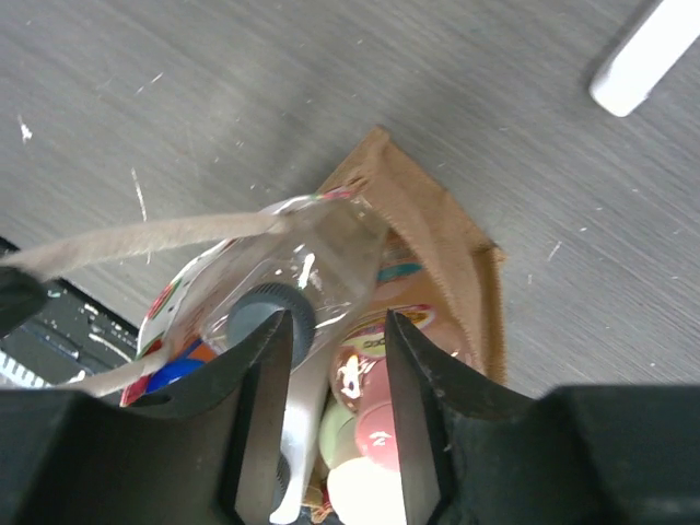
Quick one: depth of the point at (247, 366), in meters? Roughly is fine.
The camera is 0.09m from the point at (247, 366).
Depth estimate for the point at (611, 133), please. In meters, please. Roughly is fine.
Close to 0.29m.
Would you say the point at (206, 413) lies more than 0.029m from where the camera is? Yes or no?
Yes
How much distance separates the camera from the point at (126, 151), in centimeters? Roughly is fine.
Around 34cm.
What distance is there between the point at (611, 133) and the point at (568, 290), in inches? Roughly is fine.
Around 5in, point to point.
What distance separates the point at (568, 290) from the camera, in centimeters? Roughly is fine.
Estimated at 32cm.
